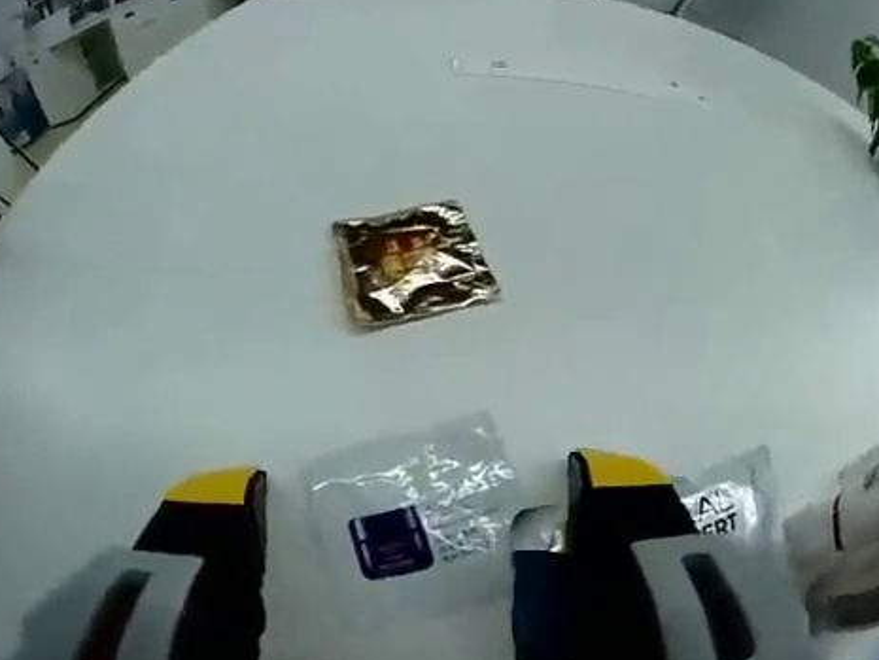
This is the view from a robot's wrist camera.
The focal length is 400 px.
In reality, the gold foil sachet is 62 millimeters wide.
